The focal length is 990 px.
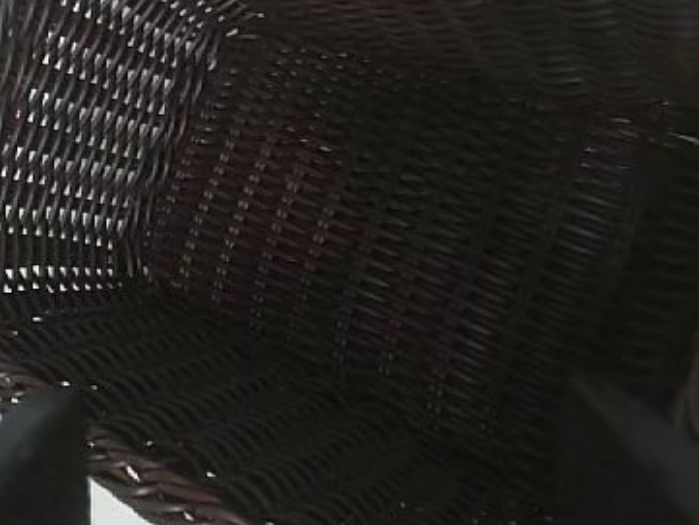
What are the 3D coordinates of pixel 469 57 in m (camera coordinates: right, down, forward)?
(0.039, -0.067, 0.323)

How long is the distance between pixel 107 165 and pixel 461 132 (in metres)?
0.142

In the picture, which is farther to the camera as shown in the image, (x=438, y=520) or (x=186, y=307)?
(x=186, y=307)

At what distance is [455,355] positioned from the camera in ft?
1.091

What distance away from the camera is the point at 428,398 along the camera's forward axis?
333 mm

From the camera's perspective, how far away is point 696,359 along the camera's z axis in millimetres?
216

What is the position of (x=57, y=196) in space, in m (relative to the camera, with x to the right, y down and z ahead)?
(-0.113, -0.025, 0.378)

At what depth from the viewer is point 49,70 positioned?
0.361m

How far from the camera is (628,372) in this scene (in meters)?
0.307

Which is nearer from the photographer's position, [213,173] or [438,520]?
[438,520]

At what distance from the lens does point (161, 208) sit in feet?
1.320

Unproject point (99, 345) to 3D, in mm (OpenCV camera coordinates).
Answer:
(-86, 29, 341)

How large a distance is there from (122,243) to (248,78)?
3.31 inches

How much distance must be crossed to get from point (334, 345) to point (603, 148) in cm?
11.4

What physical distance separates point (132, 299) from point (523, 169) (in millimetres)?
159

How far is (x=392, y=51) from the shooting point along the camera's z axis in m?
0.353

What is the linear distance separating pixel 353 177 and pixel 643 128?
0.103 meters

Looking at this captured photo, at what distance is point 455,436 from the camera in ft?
1.069

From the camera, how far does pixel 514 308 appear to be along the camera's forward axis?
0.328m

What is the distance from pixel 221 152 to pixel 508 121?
117 millimetres
